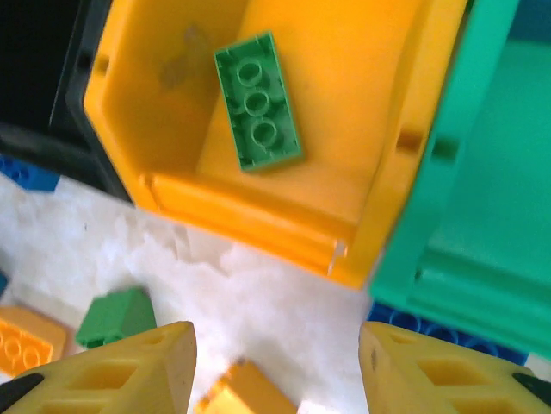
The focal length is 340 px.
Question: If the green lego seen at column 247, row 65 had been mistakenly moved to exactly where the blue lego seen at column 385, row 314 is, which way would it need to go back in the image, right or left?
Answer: left

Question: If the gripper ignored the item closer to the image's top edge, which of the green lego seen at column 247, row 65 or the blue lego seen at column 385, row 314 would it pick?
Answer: the blue lego

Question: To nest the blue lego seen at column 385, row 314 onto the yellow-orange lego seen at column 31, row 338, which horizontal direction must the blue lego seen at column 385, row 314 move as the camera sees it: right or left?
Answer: left

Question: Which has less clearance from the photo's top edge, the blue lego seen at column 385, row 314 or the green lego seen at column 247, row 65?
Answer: the green lego

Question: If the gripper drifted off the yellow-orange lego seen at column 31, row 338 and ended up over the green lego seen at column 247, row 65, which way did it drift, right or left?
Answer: right

